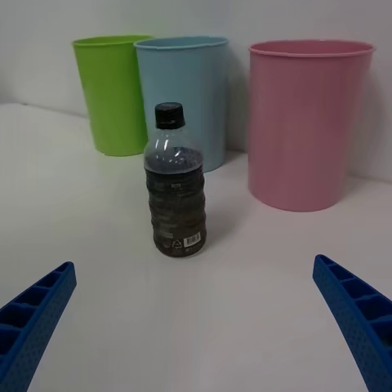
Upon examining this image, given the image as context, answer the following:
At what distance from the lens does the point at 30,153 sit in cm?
70.2

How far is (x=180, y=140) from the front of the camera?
1.134 ft

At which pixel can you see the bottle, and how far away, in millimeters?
(175, 182), 347 millimeters

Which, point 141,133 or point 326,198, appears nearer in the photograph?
point 326,198

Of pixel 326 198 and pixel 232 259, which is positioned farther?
pixel 326 198

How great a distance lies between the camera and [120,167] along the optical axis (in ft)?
2.07

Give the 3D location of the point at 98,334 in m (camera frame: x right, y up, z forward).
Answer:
(-0.095, -0.135, 0.318)

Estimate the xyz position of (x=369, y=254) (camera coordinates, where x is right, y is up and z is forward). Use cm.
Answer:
(21.4, -7.2, 40.0)

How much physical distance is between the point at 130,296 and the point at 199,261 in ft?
0.30

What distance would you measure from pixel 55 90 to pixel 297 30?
71.3 cm

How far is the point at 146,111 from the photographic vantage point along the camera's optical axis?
0.57 metres

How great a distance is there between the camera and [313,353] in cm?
29.5

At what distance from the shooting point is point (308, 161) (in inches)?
17.28

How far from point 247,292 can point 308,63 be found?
0.892 ft

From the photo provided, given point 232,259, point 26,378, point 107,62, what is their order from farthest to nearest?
point 107,62 → point 232,259 → point 26,378

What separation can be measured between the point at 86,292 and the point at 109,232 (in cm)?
10.9

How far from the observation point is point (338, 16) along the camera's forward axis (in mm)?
460

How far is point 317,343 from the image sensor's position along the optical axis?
30.3 cm
